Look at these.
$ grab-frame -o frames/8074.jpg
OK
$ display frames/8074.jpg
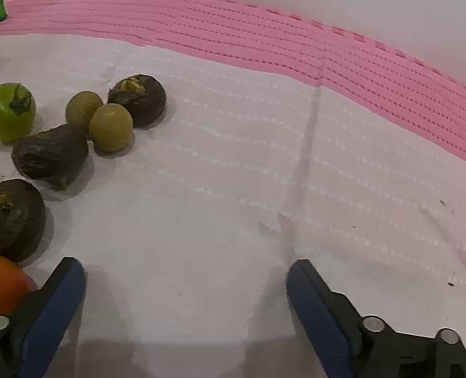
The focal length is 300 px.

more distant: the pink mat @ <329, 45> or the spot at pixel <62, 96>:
pink mat @ <329, 45>
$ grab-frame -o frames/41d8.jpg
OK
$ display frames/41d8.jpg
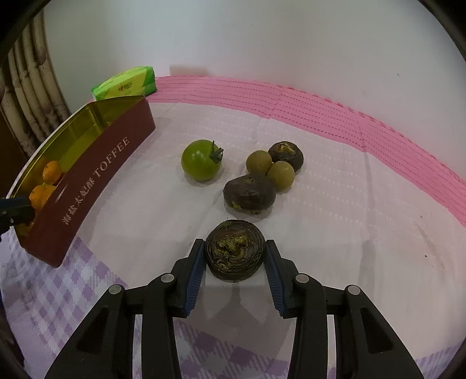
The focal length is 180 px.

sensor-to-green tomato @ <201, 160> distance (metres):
0.146
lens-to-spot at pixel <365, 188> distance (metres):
0.161
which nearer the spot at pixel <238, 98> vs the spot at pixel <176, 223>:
spot at pixel <176, 223>
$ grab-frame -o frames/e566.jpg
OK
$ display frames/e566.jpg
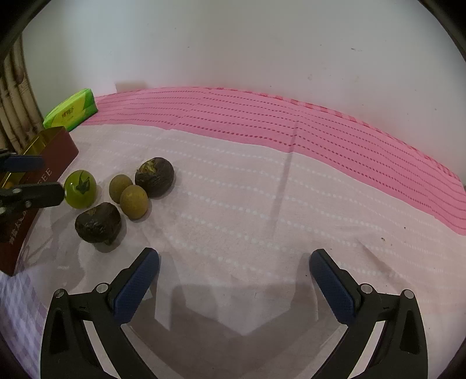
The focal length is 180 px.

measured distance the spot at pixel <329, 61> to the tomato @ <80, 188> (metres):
0.352
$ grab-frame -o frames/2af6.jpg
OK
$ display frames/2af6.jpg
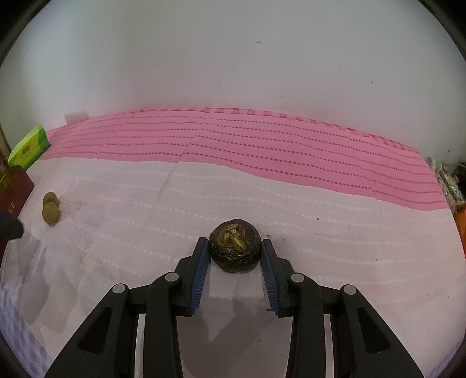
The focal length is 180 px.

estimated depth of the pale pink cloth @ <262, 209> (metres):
0.151
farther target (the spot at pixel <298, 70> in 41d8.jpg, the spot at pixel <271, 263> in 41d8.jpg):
spot at pixel <298, 70> in 41d8.jpg
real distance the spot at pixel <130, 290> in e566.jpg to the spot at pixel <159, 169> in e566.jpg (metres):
0.096
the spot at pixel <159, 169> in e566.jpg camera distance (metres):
0.135
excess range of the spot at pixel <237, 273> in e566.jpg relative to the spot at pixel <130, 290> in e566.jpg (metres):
0.039
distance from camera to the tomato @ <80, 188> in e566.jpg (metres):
0.117
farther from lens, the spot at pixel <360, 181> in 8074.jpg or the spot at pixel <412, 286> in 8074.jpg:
spot at pixel <360, 181> in 8074.jpg
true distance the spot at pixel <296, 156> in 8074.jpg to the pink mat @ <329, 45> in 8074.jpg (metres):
0.166
